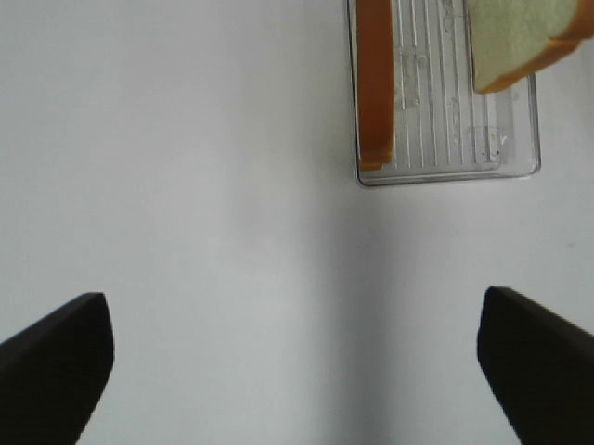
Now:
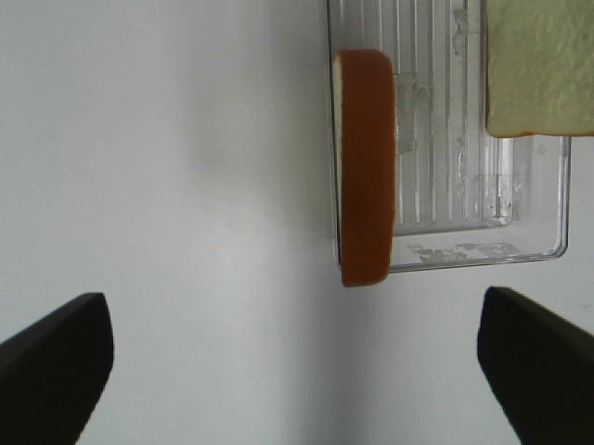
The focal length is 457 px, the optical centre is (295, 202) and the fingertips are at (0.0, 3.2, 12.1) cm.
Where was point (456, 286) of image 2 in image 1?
[456, 218]
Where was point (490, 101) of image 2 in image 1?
[475, 65]
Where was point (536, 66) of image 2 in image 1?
[501, 22]
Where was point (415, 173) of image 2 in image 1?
[418, 125]
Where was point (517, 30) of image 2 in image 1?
[487, 3]
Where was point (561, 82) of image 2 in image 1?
[518, 27]
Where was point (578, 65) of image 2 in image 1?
[526, 9]
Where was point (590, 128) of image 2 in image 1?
[539, 51]
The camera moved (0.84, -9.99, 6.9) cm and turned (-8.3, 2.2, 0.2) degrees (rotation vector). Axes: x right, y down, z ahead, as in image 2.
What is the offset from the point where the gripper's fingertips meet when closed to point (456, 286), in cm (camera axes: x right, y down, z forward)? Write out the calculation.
Match in image 1: (456, 218)
Lens distortion: small
Corrected for the turn = (456, 218) rotated by (8.3, -2.2, -0.2) degrees = (437, 151)
Shift in y = 151 - 286 = -135 px
Pixels from centre = 151 - 202 = -51 px
Depth = (focal length · move down - pixels from centre · move ahead) / shift = (457 · (-9.99) - (-51) · 6.9) / (-135) = (-4565.43 - (-351.9)) / (-135) = -4213.53 / (-135) = 31.2 cm
Right of the camera = (x - centre x) · depth / focal length = (456 - 295) · 31.2 / 457 = 11.0 cm
Down from the camera = (y - centre y) · depth / focal length = (286 - 202) · 31.2 / 457 = 5.7 cm
From the fingertips = (right, down, depth) - fingertips = (11.0, 5.7, 31.2) - (0.0, 3.2, 12.1) = (11.0, 2.5, 19.1) cm
Between the fingers? no
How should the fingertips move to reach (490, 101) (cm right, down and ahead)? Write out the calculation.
Match in image 1: (475, 65)
Lens distortion: small
Corrected for the turn = (475, 65) rotated by (8.3, -2.2, -0.2) degrees = (464, -9)
Shift in y = -9 - 101 = -110 px
Pixels from centre = -9 - 202 = -211 px
Depth = (focal length · move down - pixels from centre · move ahead) / shift = (457 · (-9.99) - (-211) · 6.9) / (-110) = (-4565.43 - (-1455.9)) / (-110) = -3109.53 / (-110) = 28.3 cm
Right of the camera = (x - centre x) · depth / focal length = (490 - 295) · 28.3 / 457 = 12.1 cm
Down from the camera = (y - centre y) · depth / focal length = (101 - 202) · 28.3 / 457 = -6.3 cm
From the fingertips = (right, down, depth) - fingertips = (12.1, -6.3, 28.3) - (0.0, 3.2, 12.1) = (12.1, -9.5, 16.2) cm
Between the fingers? no
